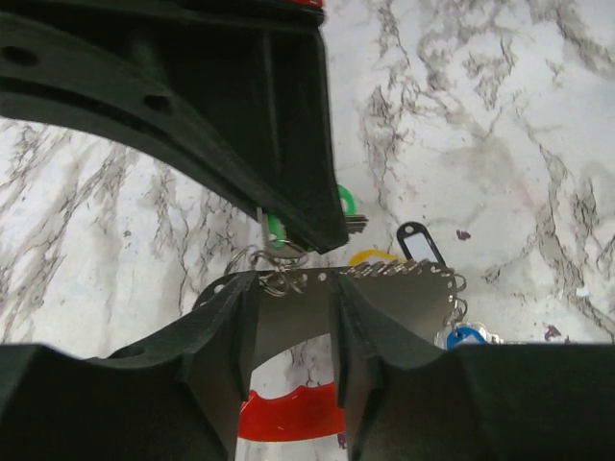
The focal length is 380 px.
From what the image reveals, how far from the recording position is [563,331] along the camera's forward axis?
218 millimetres

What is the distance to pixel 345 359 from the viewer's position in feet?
0.34

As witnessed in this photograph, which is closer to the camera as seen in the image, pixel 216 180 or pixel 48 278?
pixel 216 180

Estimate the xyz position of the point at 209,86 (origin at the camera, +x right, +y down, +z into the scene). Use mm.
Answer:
(-33, -49, 123)

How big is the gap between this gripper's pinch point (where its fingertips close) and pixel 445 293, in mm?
101

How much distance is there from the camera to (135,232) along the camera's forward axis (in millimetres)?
330

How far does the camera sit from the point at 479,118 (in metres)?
0.31

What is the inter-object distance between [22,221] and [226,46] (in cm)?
36.2

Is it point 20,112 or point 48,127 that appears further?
point 48,127

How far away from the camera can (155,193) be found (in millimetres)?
348

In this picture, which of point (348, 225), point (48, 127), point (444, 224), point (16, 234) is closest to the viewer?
point (348, 225)

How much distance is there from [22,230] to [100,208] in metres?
0.09

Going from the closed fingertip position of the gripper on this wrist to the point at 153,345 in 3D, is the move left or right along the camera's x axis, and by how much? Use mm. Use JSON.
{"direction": "left", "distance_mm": 27}

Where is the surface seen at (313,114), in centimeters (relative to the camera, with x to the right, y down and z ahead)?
(0.1, -4.6, 14.3)

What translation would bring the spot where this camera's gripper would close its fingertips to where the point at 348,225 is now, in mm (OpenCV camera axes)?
(23, -23, 10)

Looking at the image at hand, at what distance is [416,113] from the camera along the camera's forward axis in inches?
12.76

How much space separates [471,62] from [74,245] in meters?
0.40

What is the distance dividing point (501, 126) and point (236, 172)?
10.07 inches

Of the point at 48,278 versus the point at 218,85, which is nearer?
the point at 218,85

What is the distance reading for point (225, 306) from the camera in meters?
0.11

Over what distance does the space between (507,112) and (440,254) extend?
0.14 metres

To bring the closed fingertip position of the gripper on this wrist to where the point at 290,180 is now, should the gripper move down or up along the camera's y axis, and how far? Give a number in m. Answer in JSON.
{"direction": "up", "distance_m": 0.039}

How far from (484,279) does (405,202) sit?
80mm

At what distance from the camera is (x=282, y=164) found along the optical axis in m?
0.14

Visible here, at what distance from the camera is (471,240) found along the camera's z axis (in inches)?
10.16

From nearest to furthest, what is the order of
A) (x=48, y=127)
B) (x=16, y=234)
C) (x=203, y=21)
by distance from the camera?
(x=203, y=21), (x=16, y=234), (x=48, y=127)

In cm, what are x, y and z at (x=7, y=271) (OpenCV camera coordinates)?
(-27.9, 3.3, 34.2)
